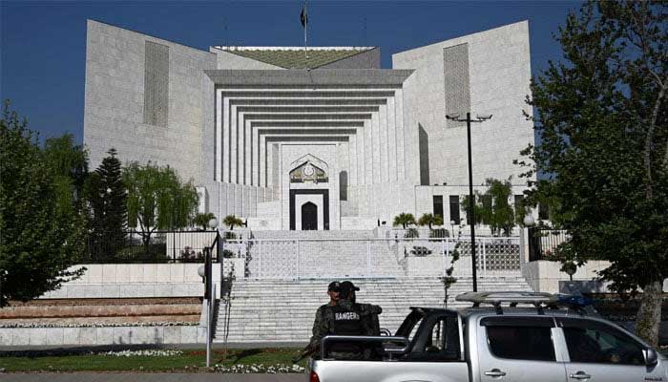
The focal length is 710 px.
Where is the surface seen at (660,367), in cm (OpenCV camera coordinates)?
(329, 177, 719)

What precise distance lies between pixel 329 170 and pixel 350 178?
295 cm

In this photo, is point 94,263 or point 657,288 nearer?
point 657,288

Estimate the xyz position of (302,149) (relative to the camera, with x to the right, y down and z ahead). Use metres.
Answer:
(-2.60, -3.38, 58.09)

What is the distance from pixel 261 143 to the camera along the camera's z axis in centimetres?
5659

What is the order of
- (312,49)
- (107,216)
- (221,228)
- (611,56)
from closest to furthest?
(611,56) → (221,228) → (107,216) → (312,49)

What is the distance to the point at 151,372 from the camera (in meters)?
12.9

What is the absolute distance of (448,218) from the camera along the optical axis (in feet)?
170

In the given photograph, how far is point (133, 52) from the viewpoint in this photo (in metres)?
55.9

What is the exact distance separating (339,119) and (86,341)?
37.7 m

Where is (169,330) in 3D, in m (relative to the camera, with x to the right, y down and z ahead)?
(-4.60, 3.91, 19.94)

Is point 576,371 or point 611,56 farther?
point 611,56

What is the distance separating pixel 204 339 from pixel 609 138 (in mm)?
12004

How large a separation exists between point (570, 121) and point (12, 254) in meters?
13.2

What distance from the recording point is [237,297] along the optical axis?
75.2ft

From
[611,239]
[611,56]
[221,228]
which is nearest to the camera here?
[611,239]

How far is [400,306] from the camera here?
22375mm

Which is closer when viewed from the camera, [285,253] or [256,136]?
[285,253]

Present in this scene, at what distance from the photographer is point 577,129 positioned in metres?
17.7

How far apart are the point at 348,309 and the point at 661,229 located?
29.2 ft

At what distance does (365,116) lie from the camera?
55.7m

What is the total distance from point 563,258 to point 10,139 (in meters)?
13.4

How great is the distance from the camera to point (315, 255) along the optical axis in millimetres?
27469
